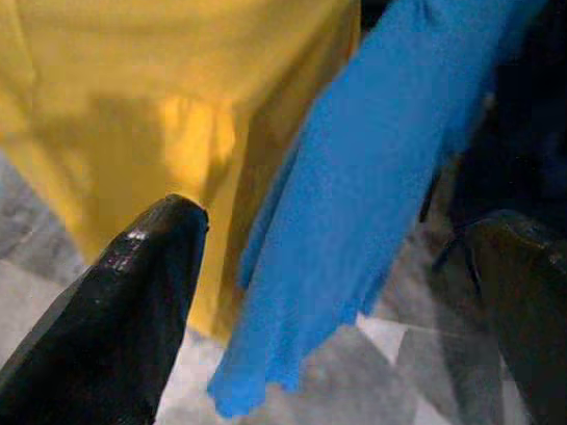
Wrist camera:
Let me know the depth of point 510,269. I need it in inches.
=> 3.3 in
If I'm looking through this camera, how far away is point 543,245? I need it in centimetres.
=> 7.5 cm
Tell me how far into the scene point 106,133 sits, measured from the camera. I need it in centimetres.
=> 27.1 cm
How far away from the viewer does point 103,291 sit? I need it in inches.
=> 2.5 in
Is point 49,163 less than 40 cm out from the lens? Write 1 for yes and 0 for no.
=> 1
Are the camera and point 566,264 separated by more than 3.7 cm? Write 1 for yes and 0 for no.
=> 1
